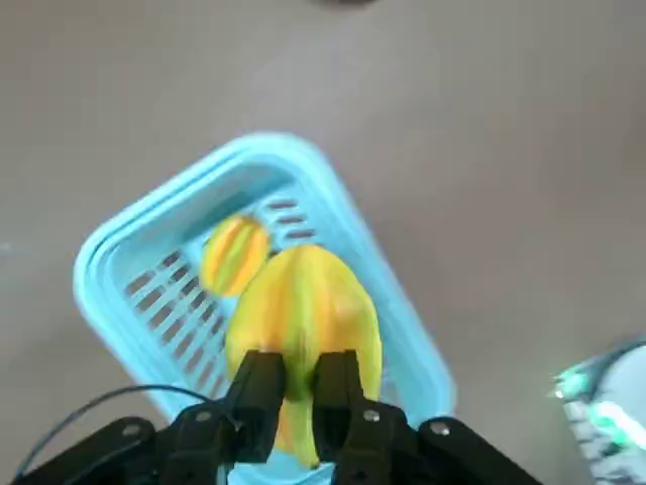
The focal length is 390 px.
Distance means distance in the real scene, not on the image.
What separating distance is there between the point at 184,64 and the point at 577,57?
0.46m

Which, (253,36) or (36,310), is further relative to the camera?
(36,310)

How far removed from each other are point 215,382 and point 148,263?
0.475ft

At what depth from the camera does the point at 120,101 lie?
454 millimetres

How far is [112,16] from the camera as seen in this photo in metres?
0.43

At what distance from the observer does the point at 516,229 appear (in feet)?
1.66

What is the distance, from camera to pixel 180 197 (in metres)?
0.31

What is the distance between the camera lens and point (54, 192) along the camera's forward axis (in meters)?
0.48

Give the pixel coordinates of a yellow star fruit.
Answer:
(302, 297)

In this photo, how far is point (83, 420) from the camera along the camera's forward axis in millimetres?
553

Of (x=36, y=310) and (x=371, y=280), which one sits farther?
(x=36, y=310)

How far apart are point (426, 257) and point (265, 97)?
28.2 cm

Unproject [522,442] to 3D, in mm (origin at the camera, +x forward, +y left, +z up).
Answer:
(588, -298, -297)

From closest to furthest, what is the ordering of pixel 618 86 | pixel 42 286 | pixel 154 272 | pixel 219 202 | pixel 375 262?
pixel 375 262
pixel 154 272
pixel 219 202
pixel 618 86
pixel 42 286

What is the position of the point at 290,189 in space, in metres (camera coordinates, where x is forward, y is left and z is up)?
(0.480, 0.044, 0.070)

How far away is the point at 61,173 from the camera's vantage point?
0.47 m

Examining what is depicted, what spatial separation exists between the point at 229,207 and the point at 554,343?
483 millimetres

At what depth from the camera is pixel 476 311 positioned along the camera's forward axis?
0.53 meters
